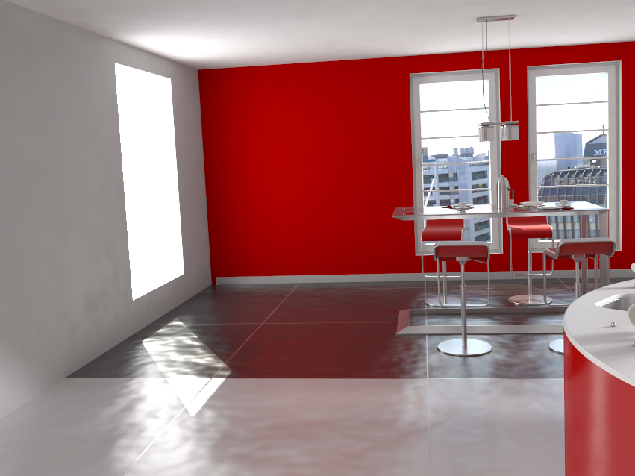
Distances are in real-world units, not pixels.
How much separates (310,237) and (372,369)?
11.1 feet

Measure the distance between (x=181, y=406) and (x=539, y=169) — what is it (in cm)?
511

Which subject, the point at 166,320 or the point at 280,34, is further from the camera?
the point at 166,320

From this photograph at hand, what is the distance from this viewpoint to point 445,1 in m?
4.80

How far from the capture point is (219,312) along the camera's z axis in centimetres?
666

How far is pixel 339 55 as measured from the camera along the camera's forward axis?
7219 millimetres

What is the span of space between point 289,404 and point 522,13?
361 centimetres

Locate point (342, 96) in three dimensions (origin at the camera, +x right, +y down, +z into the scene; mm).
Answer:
(287, -1643, 7644)

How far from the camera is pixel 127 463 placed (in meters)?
3.43

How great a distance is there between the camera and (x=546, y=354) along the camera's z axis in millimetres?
4835

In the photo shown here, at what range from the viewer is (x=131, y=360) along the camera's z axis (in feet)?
17.1

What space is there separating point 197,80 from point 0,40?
12.3 ft

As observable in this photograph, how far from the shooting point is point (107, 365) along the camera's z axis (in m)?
5.12

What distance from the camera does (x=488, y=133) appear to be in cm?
545

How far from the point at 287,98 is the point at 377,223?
180 centimetres

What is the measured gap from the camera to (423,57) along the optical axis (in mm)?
7440

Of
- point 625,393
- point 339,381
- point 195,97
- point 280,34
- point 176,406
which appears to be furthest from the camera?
point 195,97

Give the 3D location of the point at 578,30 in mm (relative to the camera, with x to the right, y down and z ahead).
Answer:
(2519, -1997, 6285)

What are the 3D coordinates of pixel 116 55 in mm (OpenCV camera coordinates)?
(-1753, -1595, 5779)

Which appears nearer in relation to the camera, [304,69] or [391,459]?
[391,459]

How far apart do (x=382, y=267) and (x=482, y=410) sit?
4.03m

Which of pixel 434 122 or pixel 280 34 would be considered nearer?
pixel 280 34

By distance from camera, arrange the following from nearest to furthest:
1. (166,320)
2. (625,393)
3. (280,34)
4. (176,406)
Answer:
1. (625,393)
2. (176,406)
3. (280,34)
4. (166,320)
